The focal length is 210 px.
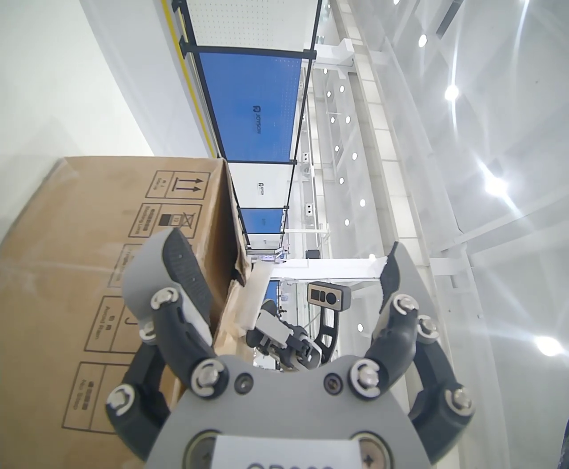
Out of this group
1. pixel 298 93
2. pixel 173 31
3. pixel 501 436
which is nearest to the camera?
pixel 173 31

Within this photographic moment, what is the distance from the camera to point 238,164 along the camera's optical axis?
3.189 m

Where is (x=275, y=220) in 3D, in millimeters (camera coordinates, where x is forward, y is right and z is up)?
(4931, -324, 339)

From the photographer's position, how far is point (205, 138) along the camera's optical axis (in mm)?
2437

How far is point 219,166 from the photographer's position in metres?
0.193

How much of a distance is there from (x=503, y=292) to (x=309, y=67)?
199.02 inches

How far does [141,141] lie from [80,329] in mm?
313

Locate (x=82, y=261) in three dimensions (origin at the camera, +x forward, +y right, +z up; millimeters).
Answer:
(136, -141, -18)

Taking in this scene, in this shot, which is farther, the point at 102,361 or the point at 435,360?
the point at 102,361

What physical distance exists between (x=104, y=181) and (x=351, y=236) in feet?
31.195

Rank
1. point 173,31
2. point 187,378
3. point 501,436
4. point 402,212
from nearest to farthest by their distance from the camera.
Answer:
point 187,378 < point 173,31 < point 501,436 < point 402,212

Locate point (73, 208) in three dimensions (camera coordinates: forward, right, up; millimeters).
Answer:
(157, -171, 21)

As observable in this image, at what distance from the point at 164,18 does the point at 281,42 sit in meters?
0.889

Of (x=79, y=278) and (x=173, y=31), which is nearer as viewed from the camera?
(x=79, y=278)

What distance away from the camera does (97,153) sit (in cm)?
24.0

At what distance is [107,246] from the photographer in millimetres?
143

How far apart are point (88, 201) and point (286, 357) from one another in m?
0.246

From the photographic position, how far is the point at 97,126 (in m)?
0.237

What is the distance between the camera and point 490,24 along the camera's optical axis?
127.26 inches

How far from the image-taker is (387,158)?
7021 millimetres

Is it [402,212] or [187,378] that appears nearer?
[187,378]

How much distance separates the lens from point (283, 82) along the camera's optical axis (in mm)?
2050

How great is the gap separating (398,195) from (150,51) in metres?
7.041
